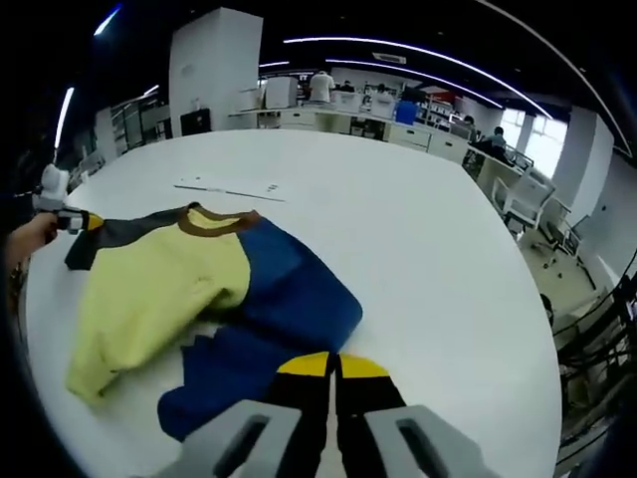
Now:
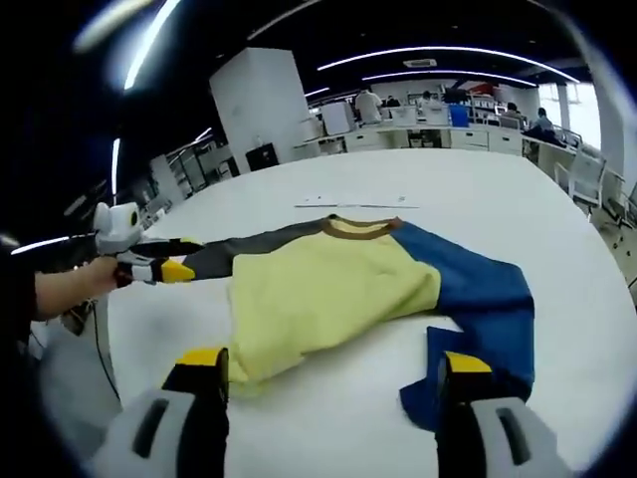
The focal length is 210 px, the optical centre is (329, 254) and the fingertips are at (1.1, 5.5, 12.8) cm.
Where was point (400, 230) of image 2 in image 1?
[251, 228]
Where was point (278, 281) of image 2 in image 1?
[118, 279]
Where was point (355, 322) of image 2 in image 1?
[159, 332]
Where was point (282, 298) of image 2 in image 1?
[117, 299]
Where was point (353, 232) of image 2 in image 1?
[203, 227]
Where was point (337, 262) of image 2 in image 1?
[170, 263]
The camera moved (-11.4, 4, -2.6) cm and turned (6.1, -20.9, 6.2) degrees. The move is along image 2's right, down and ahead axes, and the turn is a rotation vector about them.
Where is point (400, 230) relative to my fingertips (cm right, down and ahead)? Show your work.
Match in image 1: (251, 228)
Lens distortion: too large to triangulate
Depth ≈ 29.5 cm
Right of the camera ≈ 10.5 cm
Down from the camera ≈ -3.5 cm
Offset = (right, down, depth) − fingertips = (10.5, -3.5, 29.5) − (1.1, 5.5, 12.8) = (9.4, -9.0, 16.7) cm
If I closed now, would that point be between the fingertips? no
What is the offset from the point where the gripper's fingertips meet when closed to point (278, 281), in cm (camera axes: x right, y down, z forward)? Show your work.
Match in image 1: (118, 279)
Lens distortion: too large to triangulate
Depth ≈ 27.2 cm
Right of the camera ≈ -6.8 cm
Down from the camera ≈ 3.6 cm
Offset = (right, down, depth) − fingertips = (-6.8, 3.6, 27.2) − (1.1, 5.5, 12.8) = (-7.9, -1.9, 14.4) cm
If I closed now, would that point be between the fingertips? no
